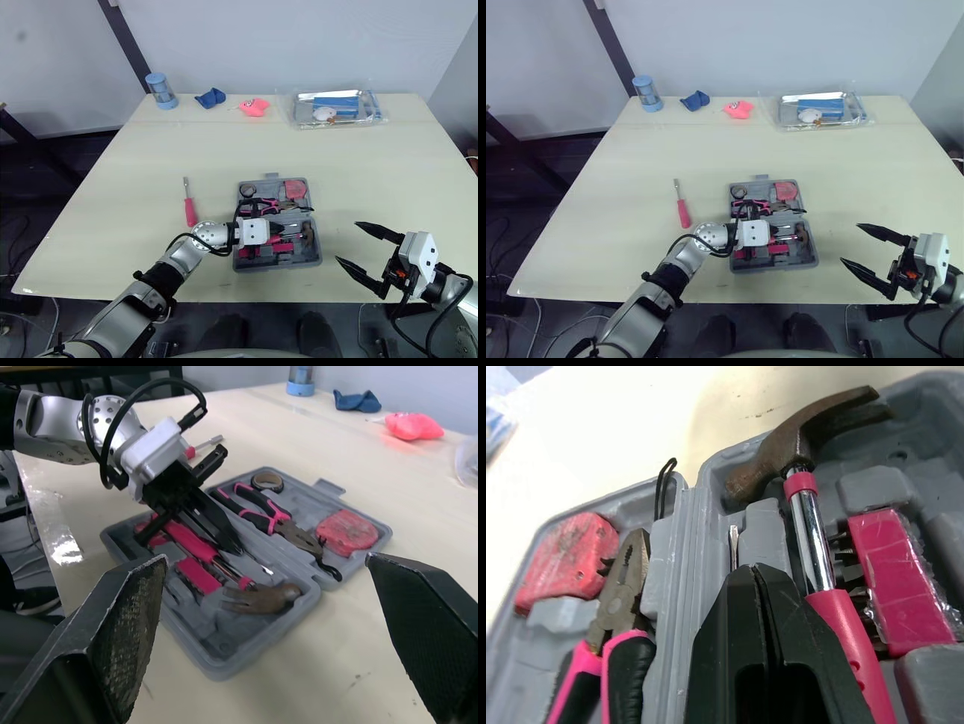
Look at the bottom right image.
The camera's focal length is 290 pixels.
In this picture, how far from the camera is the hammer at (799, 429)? I'd say 4.6 in.
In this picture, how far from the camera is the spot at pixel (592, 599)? I'd say 5.5 in.
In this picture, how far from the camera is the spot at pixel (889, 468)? I'd say 4.1 in.
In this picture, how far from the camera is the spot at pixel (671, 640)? I'd say 3.8 in.
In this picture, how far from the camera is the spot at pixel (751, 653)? I'd say 2.3 in.
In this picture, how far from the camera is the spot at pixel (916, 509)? I'd say 4.0 in.
